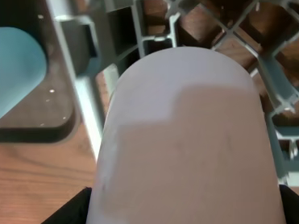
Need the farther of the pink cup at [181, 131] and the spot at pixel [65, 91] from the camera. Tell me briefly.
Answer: The spot at pixel [65, 91], I'd say.
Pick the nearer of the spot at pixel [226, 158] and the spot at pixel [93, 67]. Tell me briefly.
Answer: The spot at pixel [226, 158], I think.
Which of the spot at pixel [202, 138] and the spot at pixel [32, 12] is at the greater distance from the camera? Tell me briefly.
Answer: Probably the spot at pixel [32, 12].
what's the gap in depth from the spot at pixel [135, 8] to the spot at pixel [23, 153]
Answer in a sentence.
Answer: The spot at pixel [23, 153] is 126 millimeters farther back.
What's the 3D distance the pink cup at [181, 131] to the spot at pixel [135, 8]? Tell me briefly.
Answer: Somewhere around 151 millimeters.
